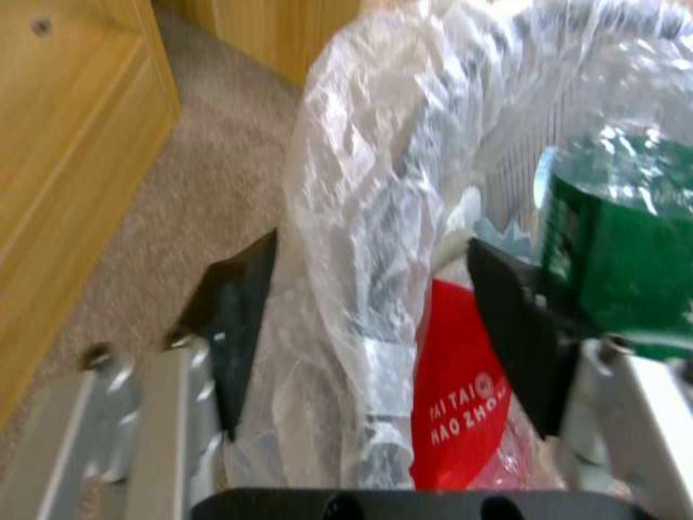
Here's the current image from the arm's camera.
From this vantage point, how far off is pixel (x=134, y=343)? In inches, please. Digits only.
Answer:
12.4
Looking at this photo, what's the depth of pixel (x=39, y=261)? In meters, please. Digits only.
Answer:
0.267
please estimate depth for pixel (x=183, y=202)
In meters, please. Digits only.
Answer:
0.357
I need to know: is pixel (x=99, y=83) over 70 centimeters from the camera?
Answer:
no
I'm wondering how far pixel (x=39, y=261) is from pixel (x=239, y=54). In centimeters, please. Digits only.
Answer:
26.4
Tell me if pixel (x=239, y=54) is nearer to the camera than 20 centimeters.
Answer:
no
